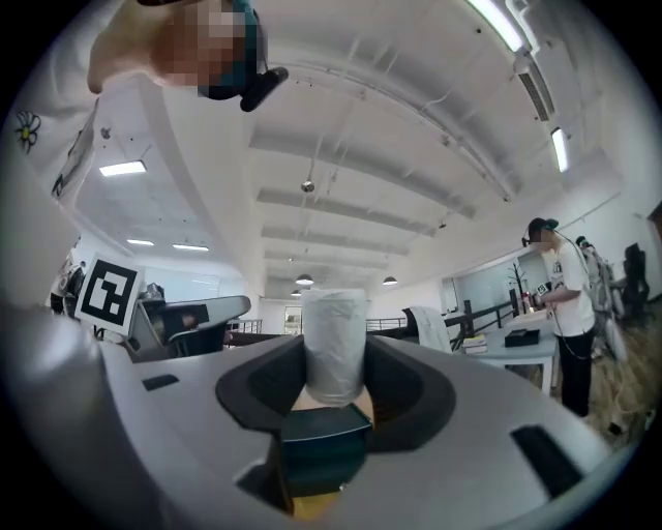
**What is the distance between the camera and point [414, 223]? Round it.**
around 4.4 m

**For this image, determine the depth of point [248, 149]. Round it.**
around 2.0 m

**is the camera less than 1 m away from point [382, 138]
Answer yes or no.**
no

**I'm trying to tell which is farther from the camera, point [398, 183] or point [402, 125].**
point [398, 183]

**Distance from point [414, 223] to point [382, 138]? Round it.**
around 3.1 m

